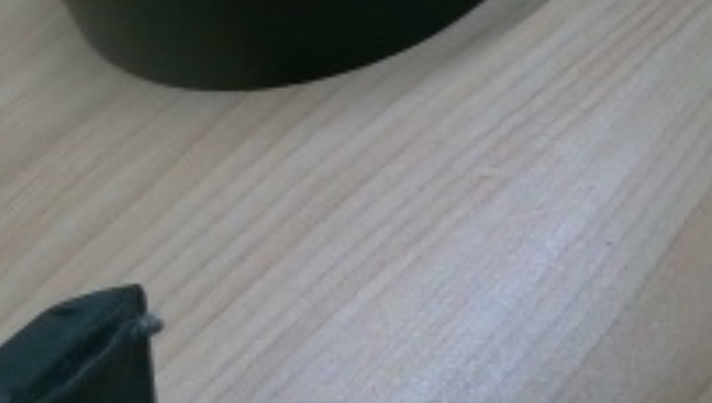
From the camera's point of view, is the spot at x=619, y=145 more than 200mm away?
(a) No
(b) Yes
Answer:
(a) No
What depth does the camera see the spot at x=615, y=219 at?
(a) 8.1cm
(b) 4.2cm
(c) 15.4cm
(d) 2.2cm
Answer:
(c) 15.4cm
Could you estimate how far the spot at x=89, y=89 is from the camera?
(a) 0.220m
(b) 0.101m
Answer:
(a) 0.220m
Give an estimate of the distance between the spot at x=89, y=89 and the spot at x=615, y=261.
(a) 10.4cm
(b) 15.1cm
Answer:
(b) 15.1cm
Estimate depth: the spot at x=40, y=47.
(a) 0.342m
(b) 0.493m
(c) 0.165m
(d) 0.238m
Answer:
(d) 0.238m
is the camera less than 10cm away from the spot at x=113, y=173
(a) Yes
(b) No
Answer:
(b) No
